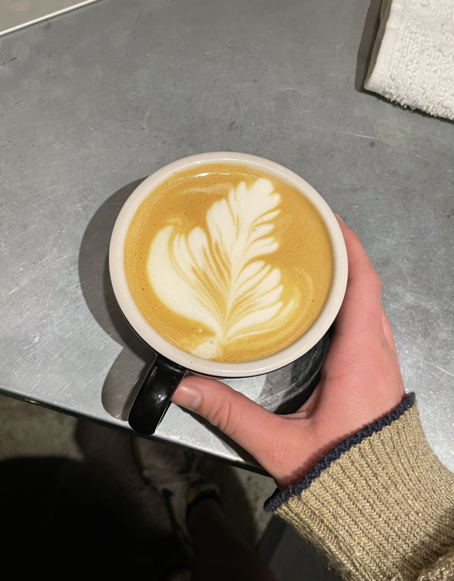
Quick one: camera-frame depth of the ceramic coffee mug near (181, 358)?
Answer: Approximately 22.3 centimetres
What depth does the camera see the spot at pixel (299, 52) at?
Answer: Approximately 32.5 centimetres
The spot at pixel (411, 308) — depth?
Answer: Approximately 29.9 centimetres
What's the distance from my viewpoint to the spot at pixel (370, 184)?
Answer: Approximately 31.0 centimetres
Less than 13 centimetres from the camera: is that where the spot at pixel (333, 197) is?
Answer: No
